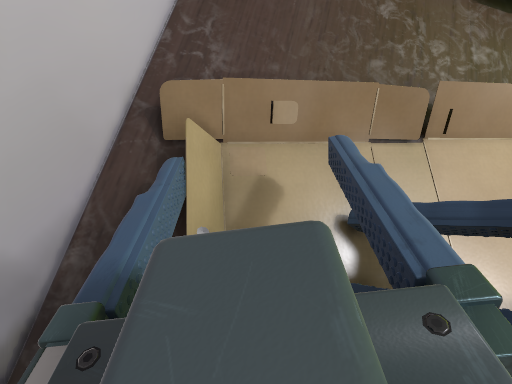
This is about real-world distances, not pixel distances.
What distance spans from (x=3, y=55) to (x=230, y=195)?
0.429 ft

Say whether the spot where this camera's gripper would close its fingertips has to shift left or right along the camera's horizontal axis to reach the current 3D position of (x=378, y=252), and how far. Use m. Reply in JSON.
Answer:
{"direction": "right", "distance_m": 0.042}

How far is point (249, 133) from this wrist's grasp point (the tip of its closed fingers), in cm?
5.1

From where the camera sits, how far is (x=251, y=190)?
20.4 cm

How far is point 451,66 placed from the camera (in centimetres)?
26.7

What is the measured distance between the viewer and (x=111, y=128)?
0.201 m

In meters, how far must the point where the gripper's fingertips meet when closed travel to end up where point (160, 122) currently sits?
0.087

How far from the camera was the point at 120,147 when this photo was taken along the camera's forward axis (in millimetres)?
201

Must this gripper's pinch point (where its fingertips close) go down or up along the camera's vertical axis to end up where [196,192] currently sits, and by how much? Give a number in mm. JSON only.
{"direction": "down", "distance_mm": 19}

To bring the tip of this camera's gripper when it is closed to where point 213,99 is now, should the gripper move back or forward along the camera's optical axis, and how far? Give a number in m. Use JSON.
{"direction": "forward", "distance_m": 0.031}

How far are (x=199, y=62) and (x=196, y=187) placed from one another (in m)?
0.117

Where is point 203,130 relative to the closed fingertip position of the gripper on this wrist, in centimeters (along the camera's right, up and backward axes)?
(-3.4, 2.1, -2.1)

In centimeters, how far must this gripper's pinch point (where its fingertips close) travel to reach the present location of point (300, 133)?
6.5

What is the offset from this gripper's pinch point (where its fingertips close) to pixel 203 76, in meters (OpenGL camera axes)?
(-0.041, 0.071, -0.059)

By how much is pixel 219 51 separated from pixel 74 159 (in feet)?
0.454

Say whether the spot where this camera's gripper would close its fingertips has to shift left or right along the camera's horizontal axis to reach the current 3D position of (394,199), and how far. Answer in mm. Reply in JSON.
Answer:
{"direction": "right", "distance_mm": 49}

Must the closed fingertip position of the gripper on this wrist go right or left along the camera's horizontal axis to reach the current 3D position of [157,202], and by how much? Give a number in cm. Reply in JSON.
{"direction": "left", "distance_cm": 4.3}

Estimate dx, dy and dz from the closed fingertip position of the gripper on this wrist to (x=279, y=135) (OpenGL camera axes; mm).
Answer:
(17, 23, -48)

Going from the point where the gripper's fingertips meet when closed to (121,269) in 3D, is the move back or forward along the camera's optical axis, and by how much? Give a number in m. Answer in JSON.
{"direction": "back", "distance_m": 0.074}

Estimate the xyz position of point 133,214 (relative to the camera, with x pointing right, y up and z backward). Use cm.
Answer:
(-5.0, -0.9, -11.9)
